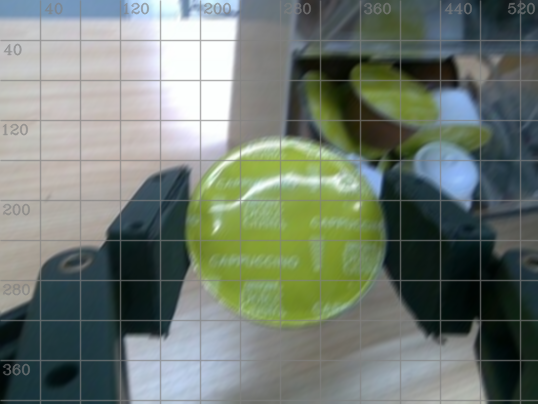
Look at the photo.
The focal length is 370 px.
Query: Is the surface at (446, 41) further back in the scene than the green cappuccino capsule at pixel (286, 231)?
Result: yes
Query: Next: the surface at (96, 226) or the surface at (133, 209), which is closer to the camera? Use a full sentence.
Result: Looking at the surface at (96, 226) and the surface at (133, 209), what sits nearer the lens is the surface at (133, 209).
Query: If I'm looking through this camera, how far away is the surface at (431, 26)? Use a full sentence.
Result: The z-distance from the camera to the surface at (431, 26) is 17.6 cm.
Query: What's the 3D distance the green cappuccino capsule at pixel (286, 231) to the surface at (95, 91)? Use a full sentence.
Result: From the green cappuccino capsule at pixel (286, 231) to the surface at (95, 91) it is 31.6 cm.
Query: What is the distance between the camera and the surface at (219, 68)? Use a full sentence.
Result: The estimated depth of the surface at (219, 68) from the camera is 39.4 cm.
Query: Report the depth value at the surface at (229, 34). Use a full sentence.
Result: Seen from the camera, the surface at (229, 34) lies at a depth of 45.3 cm.
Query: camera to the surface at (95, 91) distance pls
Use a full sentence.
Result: The range from the camera to the surface at (95, 91) is 33.3 cm.
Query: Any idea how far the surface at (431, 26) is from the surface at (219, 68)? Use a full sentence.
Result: The distance from the surface at (431, 26) to the surface at (219, 68) is 26.2 cm.
